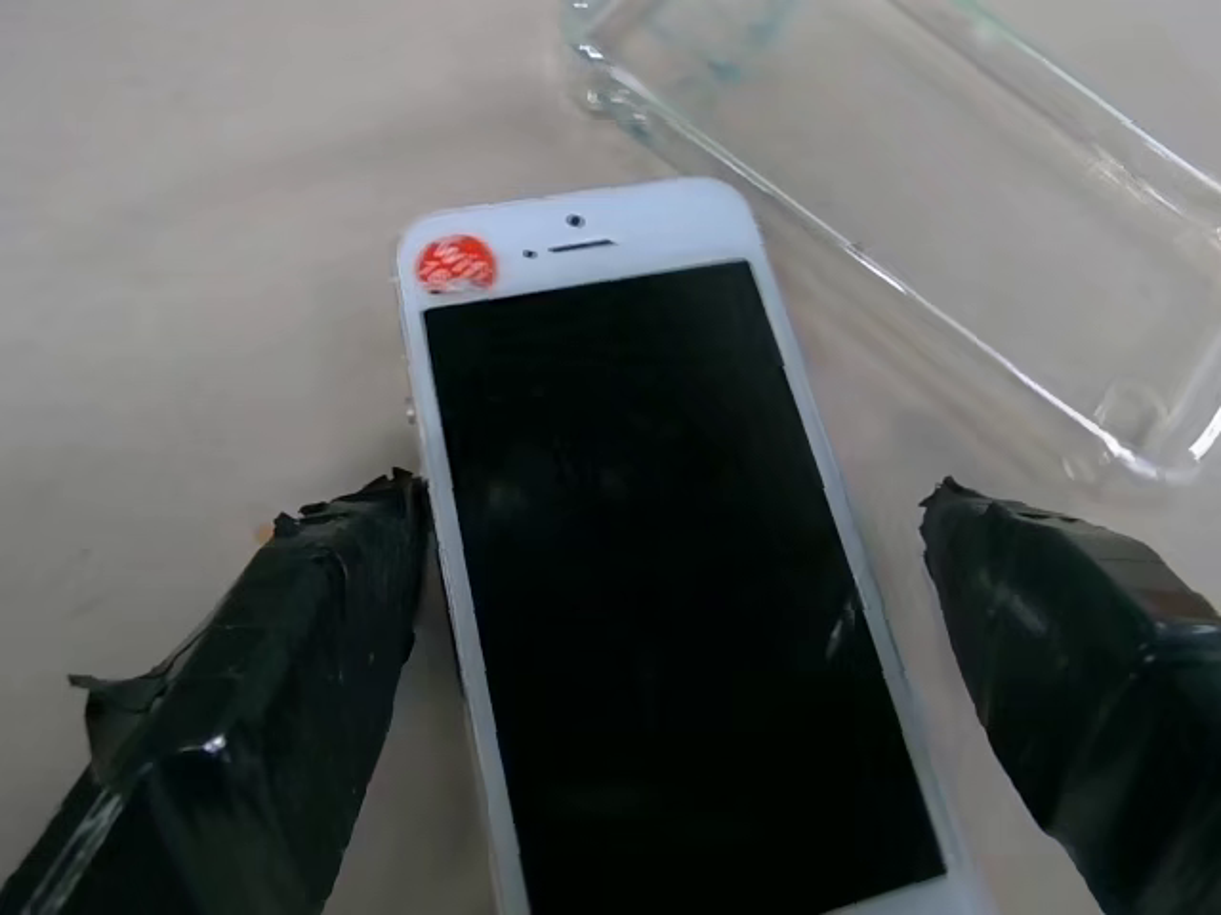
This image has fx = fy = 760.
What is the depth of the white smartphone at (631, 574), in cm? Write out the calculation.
True size ≈ 5.3 cm
Edges: (451, 606), (858, 536)
Size in pixels = √((858 − 451)² + (606 − 536)²) = 413 px
Distance = focal length × true size ÷ size in pixels = 760 × 5.3 ÷ 413 = 9.8 cm
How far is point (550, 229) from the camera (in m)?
0.11
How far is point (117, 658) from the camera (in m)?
0.10
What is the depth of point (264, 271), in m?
0.11
